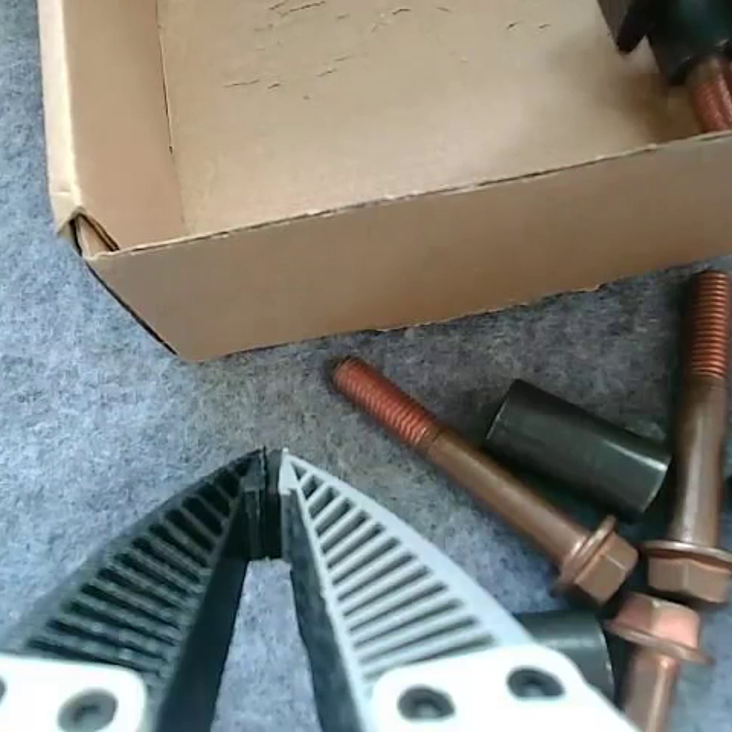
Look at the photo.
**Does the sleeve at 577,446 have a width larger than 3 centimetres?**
no

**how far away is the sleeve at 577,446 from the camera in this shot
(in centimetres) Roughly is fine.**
13

